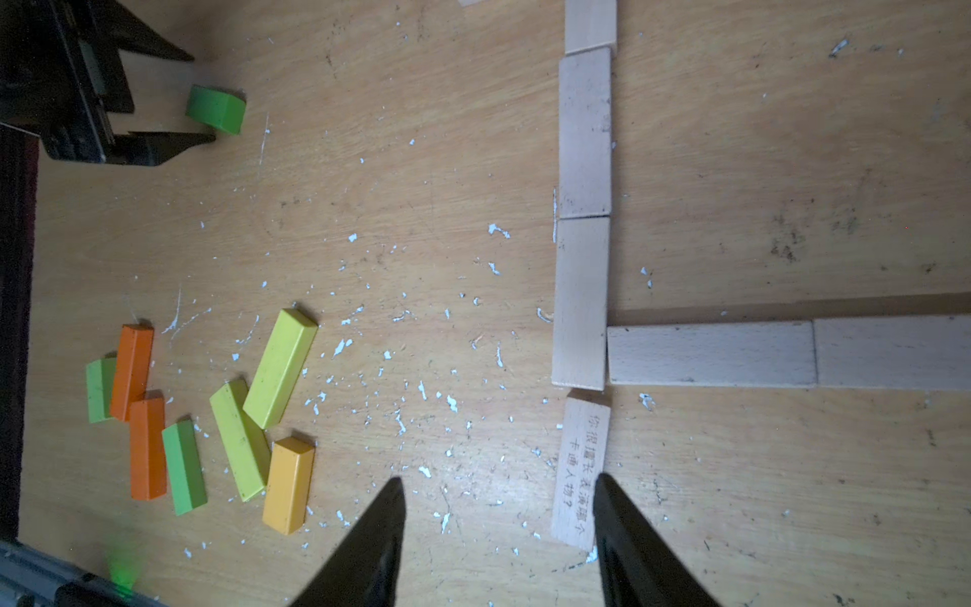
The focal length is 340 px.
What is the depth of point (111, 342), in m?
0.38
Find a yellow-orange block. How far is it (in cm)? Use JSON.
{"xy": [291, 462], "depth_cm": 25.9}
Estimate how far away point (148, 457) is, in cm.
32.6
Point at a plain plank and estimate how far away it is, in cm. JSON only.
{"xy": [753, 355], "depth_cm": 16.0}
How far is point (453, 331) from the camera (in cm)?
23.2
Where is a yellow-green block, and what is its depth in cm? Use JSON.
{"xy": [295, 330], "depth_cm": 26.4}
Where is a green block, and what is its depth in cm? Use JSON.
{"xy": [183, 464], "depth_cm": 30.8}
